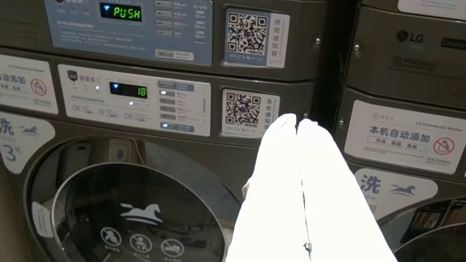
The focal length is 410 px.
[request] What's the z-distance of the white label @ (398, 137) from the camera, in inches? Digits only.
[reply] 26.8
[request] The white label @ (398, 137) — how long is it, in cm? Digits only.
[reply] 19.0
